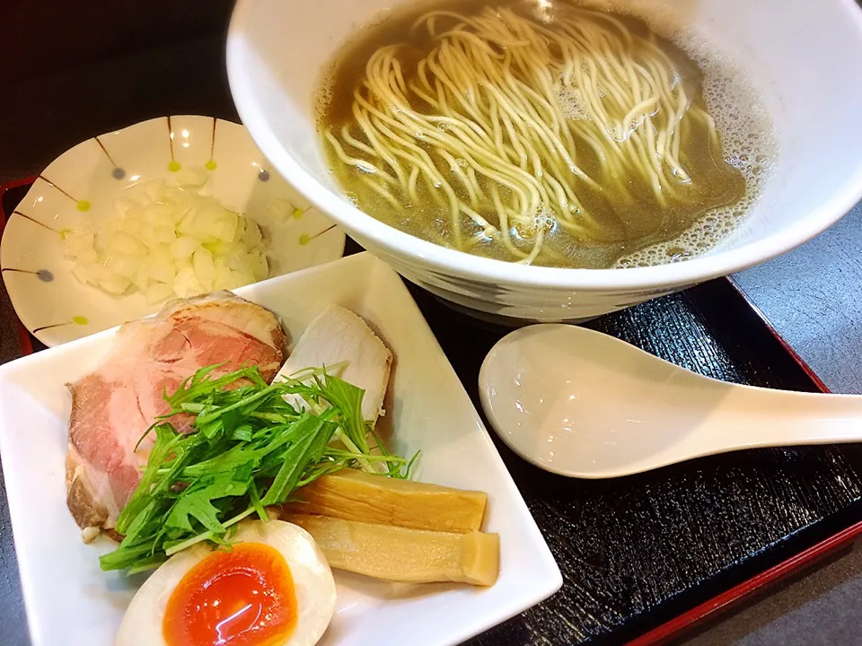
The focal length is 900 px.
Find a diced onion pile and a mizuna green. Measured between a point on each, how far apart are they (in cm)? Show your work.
Diced onion pile: at (169, 245), depth ~ 32.2 cm
Mizuna green: at (240, 457), depth ~ 23.3 cm
Gap in the image plane ~ 7.7 cm
Depth gap = 32.2 - 23.3 = 8.9 cm
Straight-line distance = sqrt(gap in the image plane**2 + depth gap**2) = sqrt(7.7**2 + 8.9**2) = 11.8 cm
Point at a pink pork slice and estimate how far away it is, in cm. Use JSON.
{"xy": [144, 387], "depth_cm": 26.1}
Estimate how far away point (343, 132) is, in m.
0.267
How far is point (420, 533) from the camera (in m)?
0.236
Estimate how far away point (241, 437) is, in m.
0.237
